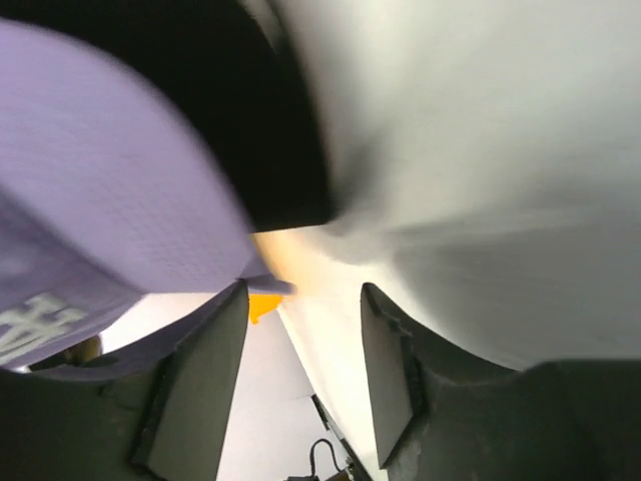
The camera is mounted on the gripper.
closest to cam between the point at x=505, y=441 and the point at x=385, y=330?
the point at x=505, y=441
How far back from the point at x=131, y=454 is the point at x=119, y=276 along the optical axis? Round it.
approximately 0.10 m
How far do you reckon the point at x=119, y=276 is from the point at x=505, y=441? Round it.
approximately 0.16 m
